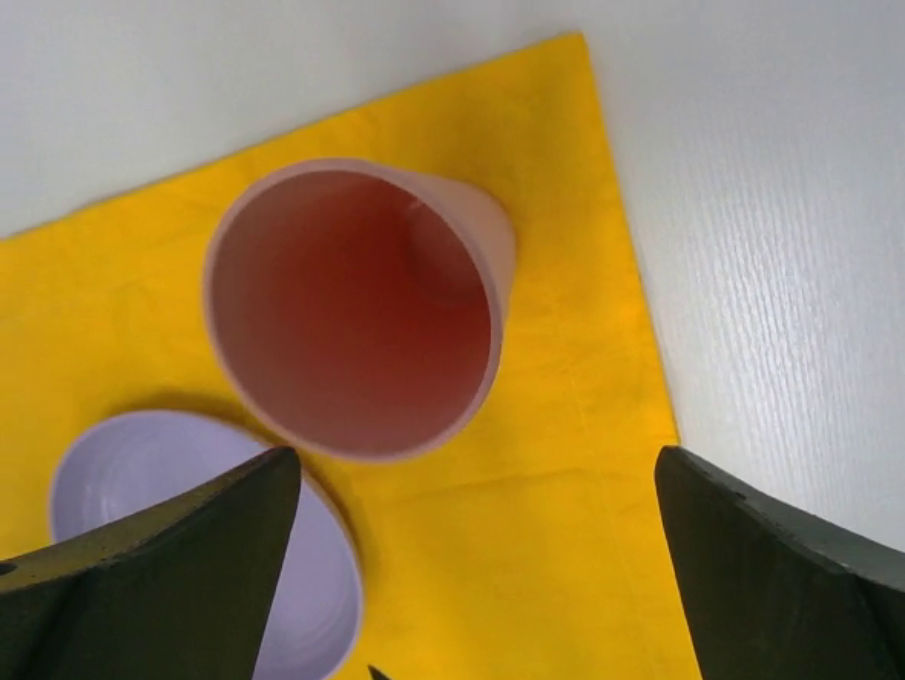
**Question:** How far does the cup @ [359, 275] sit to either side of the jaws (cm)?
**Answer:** Left 5.0 cm.

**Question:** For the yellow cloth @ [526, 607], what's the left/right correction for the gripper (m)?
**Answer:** Right 0.025 m.

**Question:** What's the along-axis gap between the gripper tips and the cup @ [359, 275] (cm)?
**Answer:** 10.9 cm.

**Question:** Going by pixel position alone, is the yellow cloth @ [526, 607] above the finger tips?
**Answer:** No.

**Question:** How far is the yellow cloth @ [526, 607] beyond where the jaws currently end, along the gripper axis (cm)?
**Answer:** 3.9 cm.

